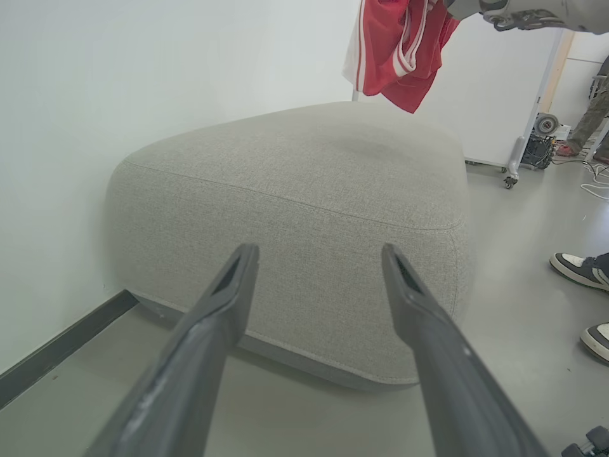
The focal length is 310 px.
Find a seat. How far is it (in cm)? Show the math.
Pixel: (303, 171)
Endpoints: (125, 158), (470, 284)
Span in the image = √((470 − 125)² + (284 − 158)²) = 367 px
True span ≈ 52.8 cm
Depth = focal length × true span ÷ span in the image = 310 × 52.8 ÷ 367 = 44.6 cm
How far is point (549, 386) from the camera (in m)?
0.570
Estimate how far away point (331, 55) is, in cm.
121.5
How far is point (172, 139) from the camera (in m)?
0.522
